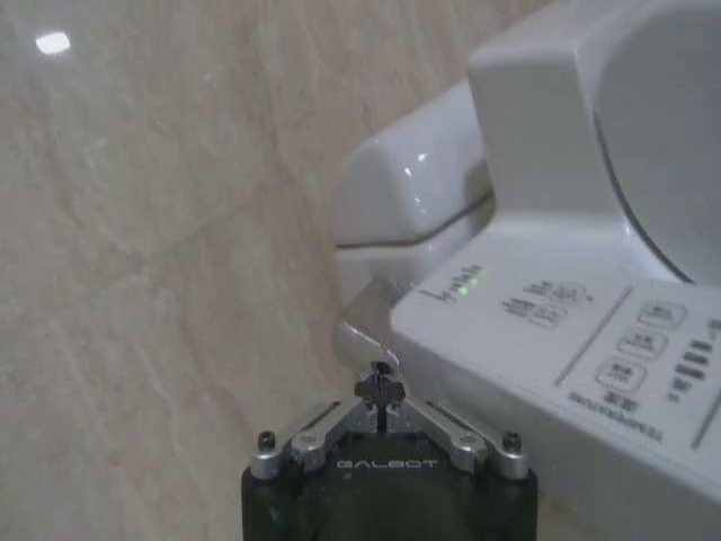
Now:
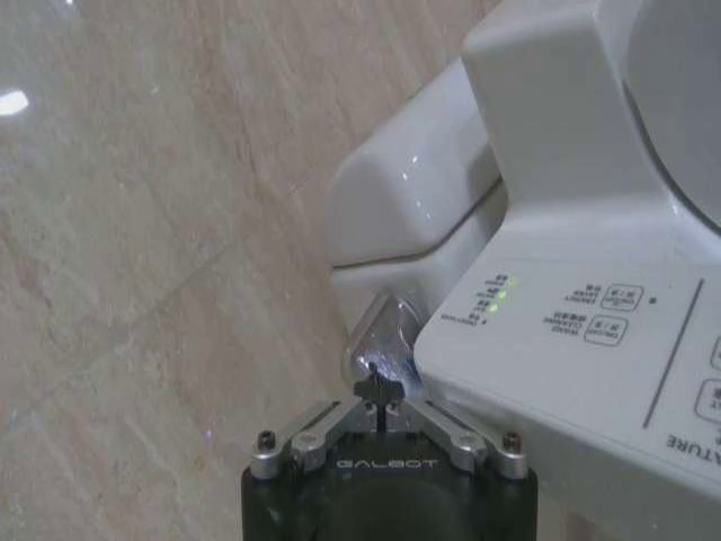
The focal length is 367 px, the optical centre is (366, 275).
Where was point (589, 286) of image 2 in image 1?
[544, 282]
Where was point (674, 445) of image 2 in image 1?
[573, 398]
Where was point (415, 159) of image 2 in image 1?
[419, 158]
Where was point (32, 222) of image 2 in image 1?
[73, 148]
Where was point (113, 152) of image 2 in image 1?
[150, 100]
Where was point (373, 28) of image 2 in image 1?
[400, 34]
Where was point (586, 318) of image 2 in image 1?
[535, 305]
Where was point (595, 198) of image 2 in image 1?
[564, 213]
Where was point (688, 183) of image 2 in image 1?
[639, 210]
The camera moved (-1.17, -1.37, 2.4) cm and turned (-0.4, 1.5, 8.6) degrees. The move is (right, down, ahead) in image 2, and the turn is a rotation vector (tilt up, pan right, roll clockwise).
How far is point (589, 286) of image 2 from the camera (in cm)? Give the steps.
Same point in image 1: (544, 282)
Lens distortion: small
Corrected for the turn = (544, 282) rotated by (0.4, -1.5, -8.6) degrees = (531, 254)
Shift in x = 531 - 589 = -58 px
Pixels from centre = 531 - 366 = 165 px
Depth = (focal length · move right - pixels from centre · move ahead) / shift = (367 · (-1.17) - 165 · 2.4) / (-58) = (-429.39 - 396) / (-58) = -825.39 / (-58) = 14.2 cm
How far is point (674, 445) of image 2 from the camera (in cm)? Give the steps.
Same point in image 1: (573, 398)
Lens distortion: small, but non-square pixels can throw off triangulation
Depth ≈ 9.2 cm
